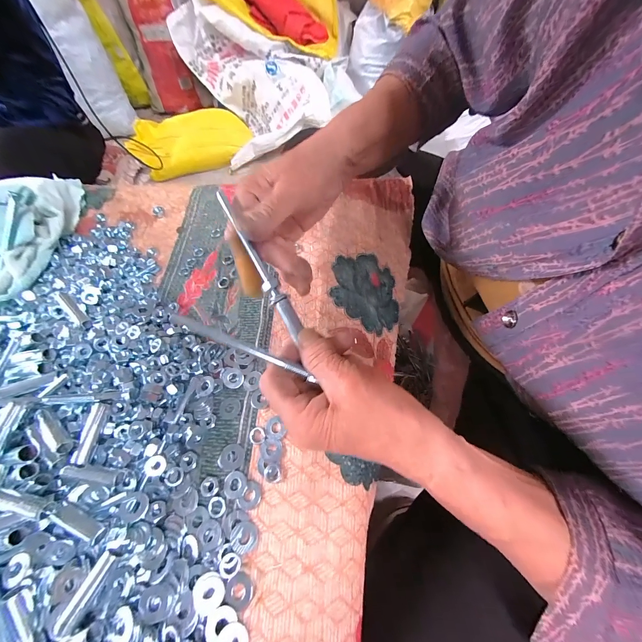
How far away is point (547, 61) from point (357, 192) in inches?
8.51

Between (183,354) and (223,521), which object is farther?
(183,354)

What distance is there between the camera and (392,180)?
38.2cm

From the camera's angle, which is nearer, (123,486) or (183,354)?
(123,486)

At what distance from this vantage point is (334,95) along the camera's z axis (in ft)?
4.042

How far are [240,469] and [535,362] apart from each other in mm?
243

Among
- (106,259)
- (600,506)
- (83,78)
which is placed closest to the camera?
(600,506)

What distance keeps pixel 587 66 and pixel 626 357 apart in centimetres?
16.9

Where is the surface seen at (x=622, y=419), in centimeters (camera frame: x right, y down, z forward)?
(18.6, 6.1, 17.6)

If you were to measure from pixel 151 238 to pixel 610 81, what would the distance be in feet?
1.378

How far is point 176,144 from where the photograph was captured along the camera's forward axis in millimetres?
1209

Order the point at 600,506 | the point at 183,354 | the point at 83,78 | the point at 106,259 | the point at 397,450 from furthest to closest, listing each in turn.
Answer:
1. the point at 83,78
2. the point at 106,259
3. the point at 183,354
4. the point at 600,506
5. the point at 397,450

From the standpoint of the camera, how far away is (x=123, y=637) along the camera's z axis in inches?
6.84

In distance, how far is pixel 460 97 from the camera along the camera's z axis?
303 mm

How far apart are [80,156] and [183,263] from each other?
0.692 metres

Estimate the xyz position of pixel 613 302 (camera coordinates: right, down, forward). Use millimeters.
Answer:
(166, -10, 163)

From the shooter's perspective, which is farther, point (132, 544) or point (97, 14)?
point (97, 14)

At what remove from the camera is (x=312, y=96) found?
3.906 feet

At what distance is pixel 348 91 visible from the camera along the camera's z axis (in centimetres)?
127.3

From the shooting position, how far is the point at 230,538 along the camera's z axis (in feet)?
0.667

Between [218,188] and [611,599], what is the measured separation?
0.503 meters

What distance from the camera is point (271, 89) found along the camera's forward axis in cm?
119.1

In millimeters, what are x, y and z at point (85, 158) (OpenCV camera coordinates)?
(-611, -423, 742)
